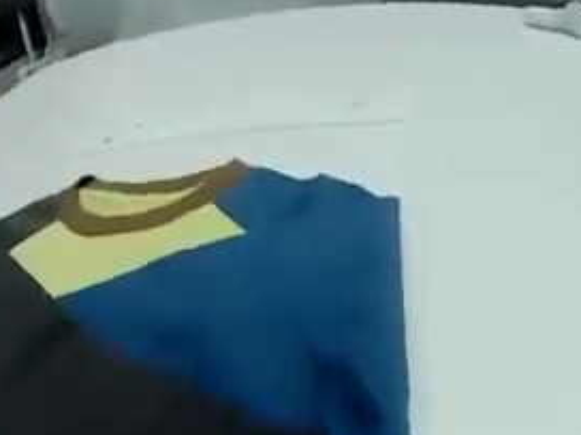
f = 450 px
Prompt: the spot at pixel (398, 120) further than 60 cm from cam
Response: No

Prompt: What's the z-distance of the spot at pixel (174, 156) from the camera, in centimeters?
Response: Roughly 33.6 cm.

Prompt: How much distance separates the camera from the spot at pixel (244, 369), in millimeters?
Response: I'd estimate 160 mm.

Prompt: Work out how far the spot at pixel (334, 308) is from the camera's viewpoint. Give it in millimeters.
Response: I'd estimate 178 mm.

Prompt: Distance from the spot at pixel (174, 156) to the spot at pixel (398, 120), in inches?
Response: Just about 6.8 in.

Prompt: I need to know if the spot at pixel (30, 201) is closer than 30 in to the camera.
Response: Yes

